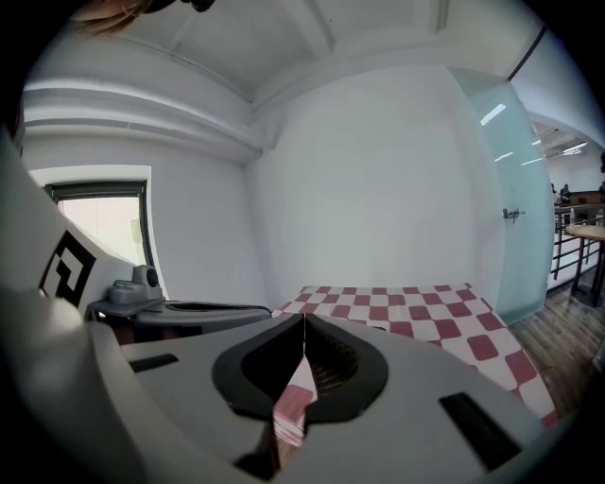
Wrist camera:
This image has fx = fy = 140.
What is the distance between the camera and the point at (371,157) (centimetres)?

97.1 centimetres

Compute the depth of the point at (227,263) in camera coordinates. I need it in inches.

50.6 inches

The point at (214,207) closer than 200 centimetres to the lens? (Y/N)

Y

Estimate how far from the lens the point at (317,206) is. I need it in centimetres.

124.0 centimetres

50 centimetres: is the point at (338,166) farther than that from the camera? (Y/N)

Y

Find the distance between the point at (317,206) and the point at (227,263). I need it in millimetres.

1009 millimetres

